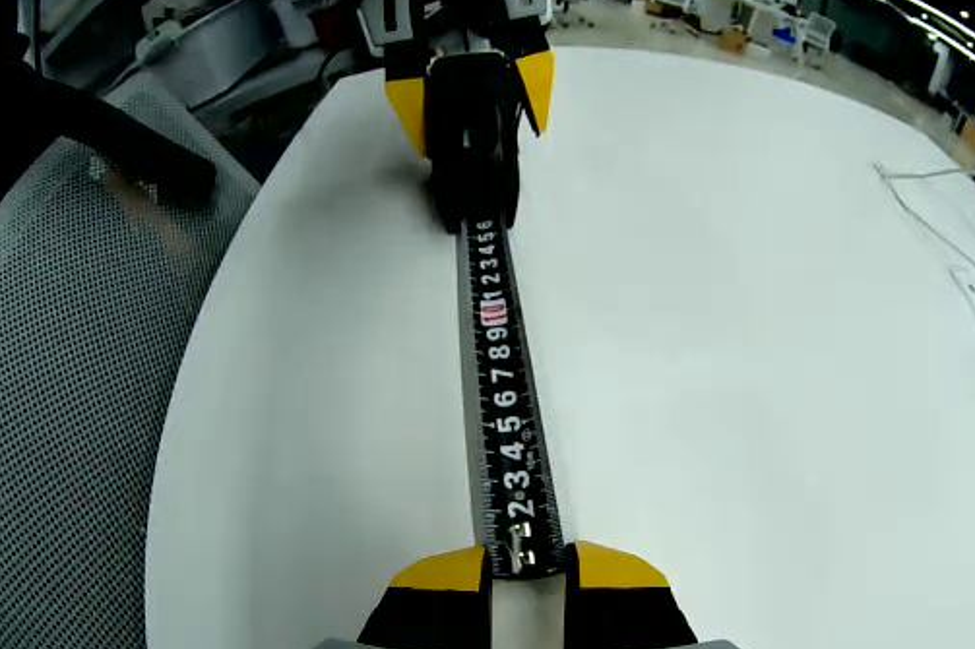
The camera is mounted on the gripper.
> Teleop here, how wide is the tape measure at 522,537 so I can set the jaws?
A: 0.9 inches B: 1.8 inches C: 3.4 inches D: 6.3 inches
A
> Tell me how far into the scene the tape measure at 522,537 sits, measured from the camera.
A: 2.2 inches B: 9.7 inches C: 1.0 inches D: 4.6 inches
D
